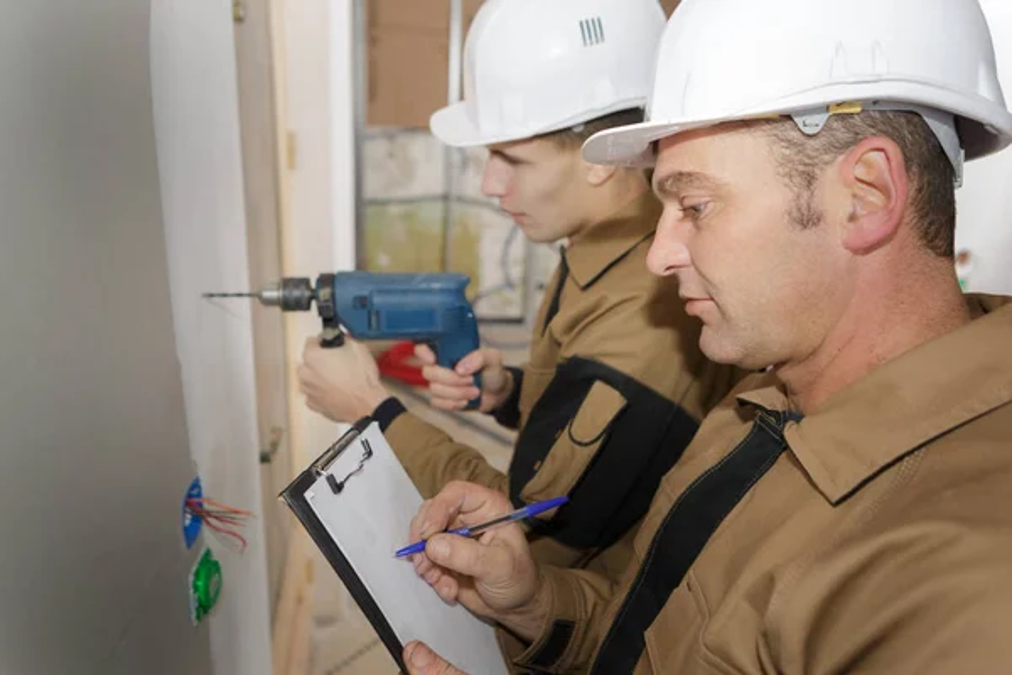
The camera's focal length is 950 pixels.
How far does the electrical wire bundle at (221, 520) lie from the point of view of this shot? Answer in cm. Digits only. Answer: 96.9
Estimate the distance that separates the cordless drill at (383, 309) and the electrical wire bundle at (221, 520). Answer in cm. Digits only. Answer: 29.9
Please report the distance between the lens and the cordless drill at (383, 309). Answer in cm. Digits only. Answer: 110.9
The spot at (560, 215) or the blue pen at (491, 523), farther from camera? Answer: spot at (560, 215)
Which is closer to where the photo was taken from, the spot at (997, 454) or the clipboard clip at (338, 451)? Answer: spot at (997, 454)
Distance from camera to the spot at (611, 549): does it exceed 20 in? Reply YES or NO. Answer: YES.
